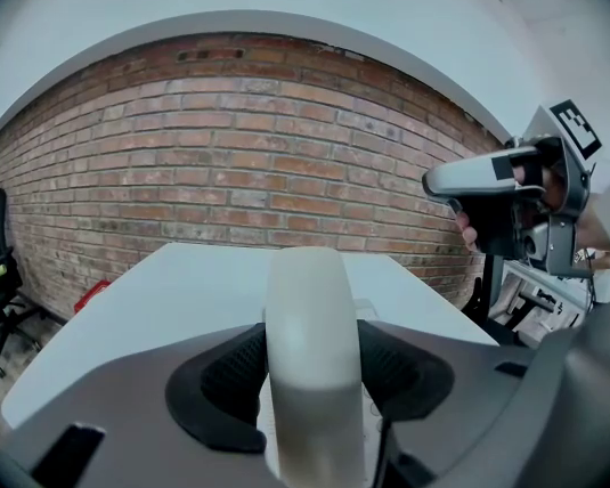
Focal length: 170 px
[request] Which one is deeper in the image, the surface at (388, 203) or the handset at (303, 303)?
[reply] the surface at (388, 203)
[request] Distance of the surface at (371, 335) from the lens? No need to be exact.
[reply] 7 centimeters
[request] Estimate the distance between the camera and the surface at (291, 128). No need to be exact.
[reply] 45 centimeters
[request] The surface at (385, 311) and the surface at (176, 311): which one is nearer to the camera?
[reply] the surface at (176, 311)
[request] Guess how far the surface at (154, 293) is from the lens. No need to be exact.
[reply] 28 centimeters
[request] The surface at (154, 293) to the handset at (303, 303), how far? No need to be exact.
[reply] 37 centimeters
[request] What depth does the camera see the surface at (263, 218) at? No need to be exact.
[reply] 53 centimeters
